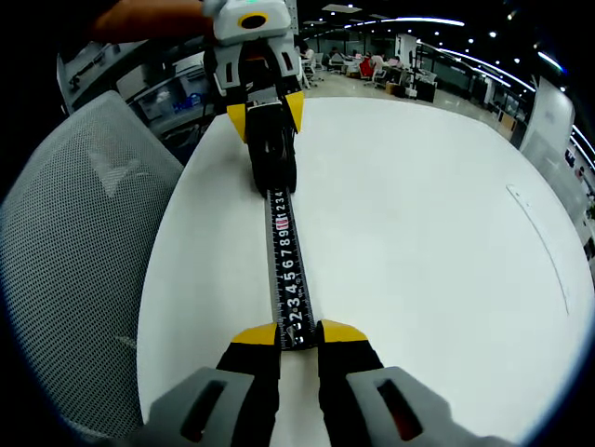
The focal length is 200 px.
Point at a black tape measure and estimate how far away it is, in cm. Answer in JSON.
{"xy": [296, 321], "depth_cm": 11.1}
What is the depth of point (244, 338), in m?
0.084
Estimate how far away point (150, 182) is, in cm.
21.9
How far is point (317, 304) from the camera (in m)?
0.134
